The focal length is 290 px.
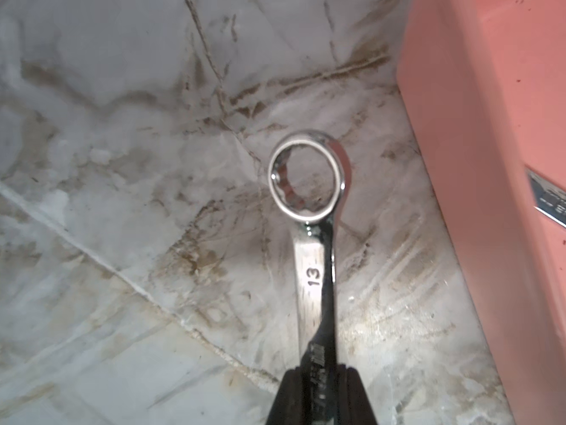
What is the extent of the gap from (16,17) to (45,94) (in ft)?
0.109

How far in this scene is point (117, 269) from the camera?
168 mm

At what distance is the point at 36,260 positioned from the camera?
0.579 ft

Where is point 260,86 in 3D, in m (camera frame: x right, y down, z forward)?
(-0.010, -0.055, 0.140)

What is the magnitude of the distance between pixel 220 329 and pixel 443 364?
12.3cm

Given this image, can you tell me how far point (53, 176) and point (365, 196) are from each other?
0.160m

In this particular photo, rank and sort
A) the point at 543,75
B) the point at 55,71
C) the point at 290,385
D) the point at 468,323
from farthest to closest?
the point at 55,71
the point at 468,323
the point at 543,75
the point at 290,385

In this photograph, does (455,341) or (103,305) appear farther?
(103,305)

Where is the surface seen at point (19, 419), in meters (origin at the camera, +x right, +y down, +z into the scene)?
(-0.159, 0.119, 0.196)

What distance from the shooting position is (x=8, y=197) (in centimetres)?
17.4

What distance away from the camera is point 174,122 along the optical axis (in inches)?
5.93

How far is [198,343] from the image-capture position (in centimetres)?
16.6

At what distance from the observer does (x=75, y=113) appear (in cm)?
15.9

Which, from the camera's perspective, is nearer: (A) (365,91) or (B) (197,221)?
(A) (365,91)

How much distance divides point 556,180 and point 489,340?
3.05 inches

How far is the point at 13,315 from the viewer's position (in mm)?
185

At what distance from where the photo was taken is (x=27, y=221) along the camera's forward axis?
0.174 metres

